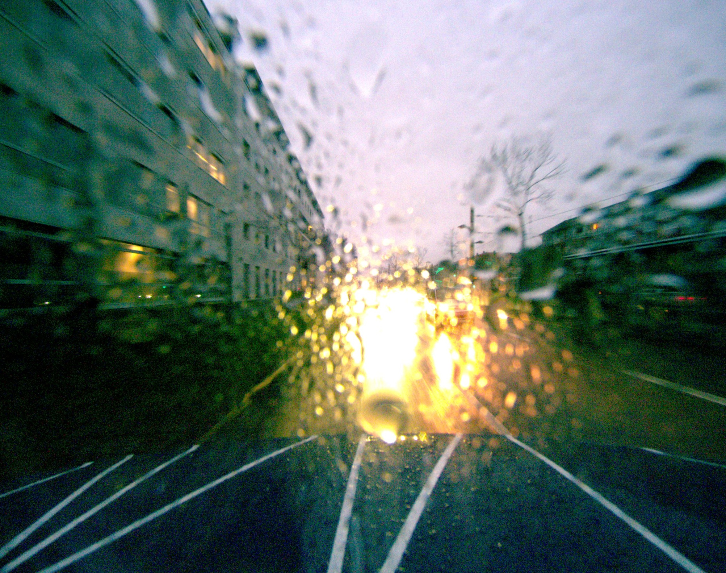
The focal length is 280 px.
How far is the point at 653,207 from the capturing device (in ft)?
136

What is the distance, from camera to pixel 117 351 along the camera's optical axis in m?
5.50

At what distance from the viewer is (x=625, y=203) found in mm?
21045

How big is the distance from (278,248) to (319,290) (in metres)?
32.6

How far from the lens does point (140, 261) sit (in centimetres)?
1275

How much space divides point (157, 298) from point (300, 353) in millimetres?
11140

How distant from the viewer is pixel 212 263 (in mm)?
21872

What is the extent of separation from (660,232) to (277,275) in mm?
53759

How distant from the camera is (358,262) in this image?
96.0 feet

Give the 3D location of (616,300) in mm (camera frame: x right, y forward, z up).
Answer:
(8089, 8882, -454)

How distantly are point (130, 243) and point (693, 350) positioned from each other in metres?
18.3

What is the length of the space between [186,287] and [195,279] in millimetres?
1473

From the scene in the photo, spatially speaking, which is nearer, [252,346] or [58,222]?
[252,346]

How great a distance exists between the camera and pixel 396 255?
216 feet

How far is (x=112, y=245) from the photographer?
1138cm

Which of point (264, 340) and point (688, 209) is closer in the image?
point (264, 340)

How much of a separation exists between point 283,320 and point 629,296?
2509 centimetres

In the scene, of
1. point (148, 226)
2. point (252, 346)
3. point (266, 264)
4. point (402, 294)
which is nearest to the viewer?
point (252, 346)

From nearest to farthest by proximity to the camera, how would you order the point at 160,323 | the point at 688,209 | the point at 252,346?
the point at 252,346, the point at 160,323, the point at 688,209

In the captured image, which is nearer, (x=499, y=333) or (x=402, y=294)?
(x=499, y=333)

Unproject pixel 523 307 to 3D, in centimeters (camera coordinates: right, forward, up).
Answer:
(802, 1397, -104)

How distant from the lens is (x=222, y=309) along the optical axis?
51.7 feet

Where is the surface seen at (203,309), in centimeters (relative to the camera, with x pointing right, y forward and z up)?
(-871, 1547, -126)
